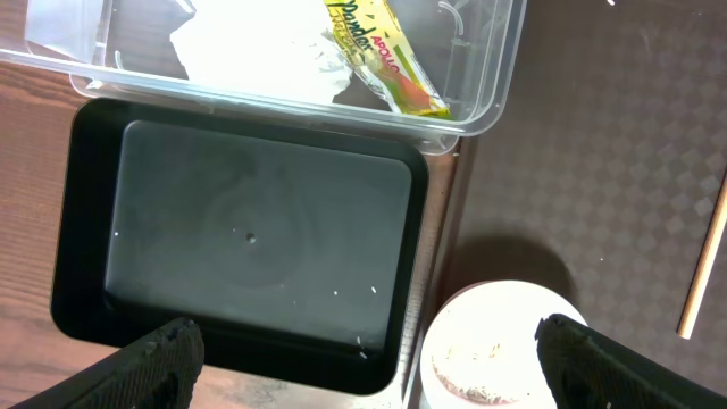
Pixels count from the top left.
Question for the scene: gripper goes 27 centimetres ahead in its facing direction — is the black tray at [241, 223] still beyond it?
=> No.
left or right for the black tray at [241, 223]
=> Left.
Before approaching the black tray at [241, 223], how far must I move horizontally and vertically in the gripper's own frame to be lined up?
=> 10.4 centimetres to the left, then 7.8 centimetres down.
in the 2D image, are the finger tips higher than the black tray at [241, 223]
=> No.
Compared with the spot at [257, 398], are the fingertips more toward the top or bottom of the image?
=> Top.
